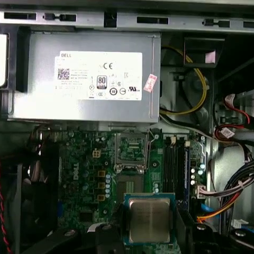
The z-distance from the camera to the PSU located at 84,80 is 18.4 cm.
The estimated length of the PSU located at 84,80 is 11.4 cm.
To fit around the PSU located at 84,80, the fingers should spread 7.8 cm.
Of the cpu located at 150,220 and the socket located at 130,185, nearest the camera position is the cpu.
